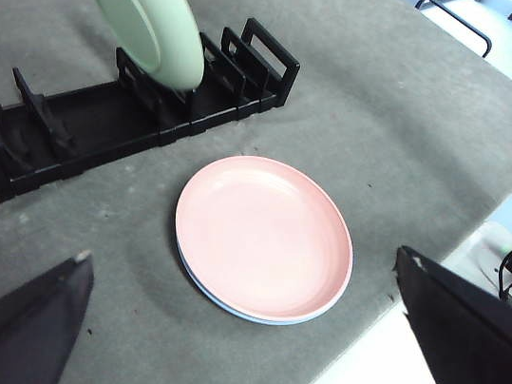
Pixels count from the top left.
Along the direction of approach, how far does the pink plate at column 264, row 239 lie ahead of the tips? 31.9cm
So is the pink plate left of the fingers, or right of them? Right
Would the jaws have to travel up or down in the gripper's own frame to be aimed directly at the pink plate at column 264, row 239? Down
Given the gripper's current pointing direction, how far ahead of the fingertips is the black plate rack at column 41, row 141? 37.2cm
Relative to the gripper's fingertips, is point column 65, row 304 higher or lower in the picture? Lower
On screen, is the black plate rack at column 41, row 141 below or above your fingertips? Above
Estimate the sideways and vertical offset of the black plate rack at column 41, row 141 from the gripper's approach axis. Left 23.8cm; down 8.6cm
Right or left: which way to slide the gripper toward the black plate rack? Left
